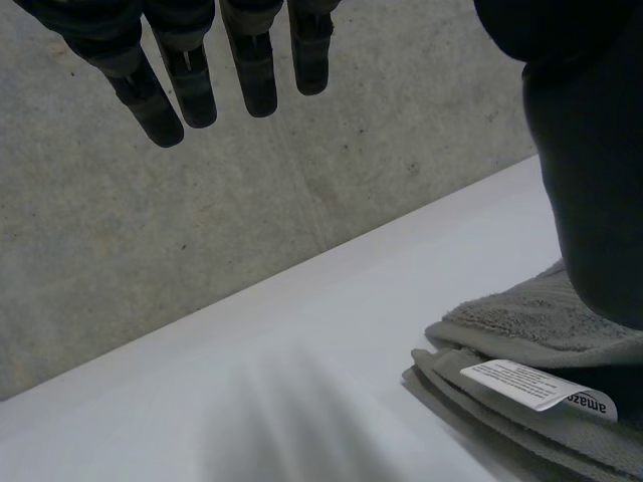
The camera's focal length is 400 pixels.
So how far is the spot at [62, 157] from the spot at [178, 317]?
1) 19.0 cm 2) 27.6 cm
2) 27.6 cm
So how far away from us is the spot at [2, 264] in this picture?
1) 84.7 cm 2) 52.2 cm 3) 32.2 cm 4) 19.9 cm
2) 52.2 cm
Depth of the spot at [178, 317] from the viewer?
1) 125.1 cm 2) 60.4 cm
2) 60.4 cm
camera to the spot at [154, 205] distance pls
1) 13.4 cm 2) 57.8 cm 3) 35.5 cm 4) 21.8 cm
2) 57.8 cm
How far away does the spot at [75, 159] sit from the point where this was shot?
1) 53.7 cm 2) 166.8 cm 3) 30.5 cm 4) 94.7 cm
1) 53.7 cm
